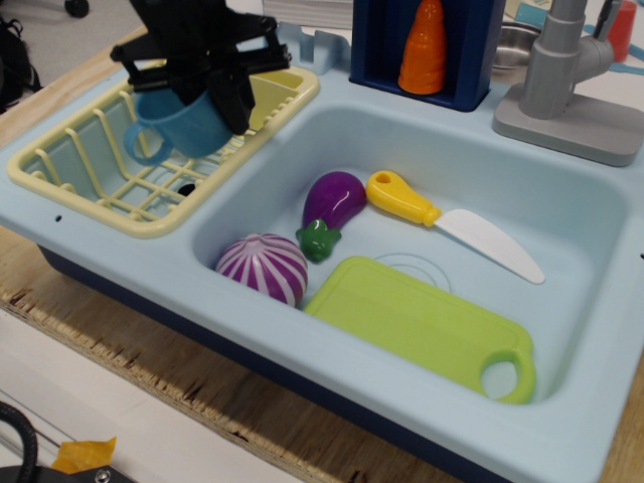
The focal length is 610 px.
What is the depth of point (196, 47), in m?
0.334
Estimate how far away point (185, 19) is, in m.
0.319
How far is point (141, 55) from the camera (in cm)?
34.8
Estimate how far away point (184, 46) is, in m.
0.334
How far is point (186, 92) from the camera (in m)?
0.359
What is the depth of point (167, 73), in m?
0.356
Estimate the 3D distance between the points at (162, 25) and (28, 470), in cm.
22.7
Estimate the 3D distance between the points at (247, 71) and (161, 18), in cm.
5.5
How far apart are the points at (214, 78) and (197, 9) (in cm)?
3.8
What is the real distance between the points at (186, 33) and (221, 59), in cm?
2.6
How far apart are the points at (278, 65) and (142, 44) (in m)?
0.081
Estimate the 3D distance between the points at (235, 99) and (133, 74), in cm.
6.7
